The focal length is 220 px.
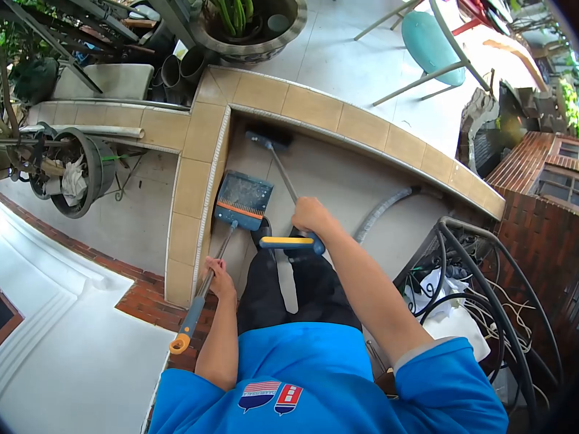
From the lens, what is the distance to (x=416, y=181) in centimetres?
104.9

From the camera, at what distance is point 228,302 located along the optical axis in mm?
495

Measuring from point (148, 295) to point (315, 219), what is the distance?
1.123 m

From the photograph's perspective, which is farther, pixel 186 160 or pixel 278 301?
pixel 186 160

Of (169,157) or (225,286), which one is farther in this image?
(169,157)

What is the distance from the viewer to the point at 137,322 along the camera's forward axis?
2.623 feet

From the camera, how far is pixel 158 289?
3.588 feet

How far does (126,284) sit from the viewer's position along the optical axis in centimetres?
98.0

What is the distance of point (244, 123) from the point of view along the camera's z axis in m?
1.000

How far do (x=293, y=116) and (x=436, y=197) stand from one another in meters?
0.995

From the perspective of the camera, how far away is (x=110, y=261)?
108.5 centimetres

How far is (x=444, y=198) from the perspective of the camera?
3.886 feet

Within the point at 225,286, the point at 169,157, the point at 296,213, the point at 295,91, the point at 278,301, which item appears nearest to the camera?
the point at 296,213

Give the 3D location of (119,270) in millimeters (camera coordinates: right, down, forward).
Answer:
(-1059, 352, 1079)

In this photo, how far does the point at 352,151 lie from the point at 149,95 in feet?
3.531

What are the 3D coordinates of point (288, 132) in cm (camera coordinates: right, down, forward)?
(-0.2, -39.9, 101.0)

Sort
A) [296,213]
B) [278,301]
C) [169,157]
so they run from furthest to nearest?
[169,157], [278,301], [296,213]

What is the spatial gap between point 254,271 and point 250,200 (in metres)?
0.410

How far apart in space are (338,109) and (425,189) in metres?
0.740

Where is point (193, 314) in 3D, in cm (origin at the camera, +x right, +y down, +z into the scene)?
(-16.9, 17.9, 34.7)

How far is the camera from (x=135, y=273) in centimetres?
111.9

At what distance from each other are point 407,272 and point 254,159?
0.872m

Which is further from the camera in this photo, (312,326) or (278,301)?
(278,301)
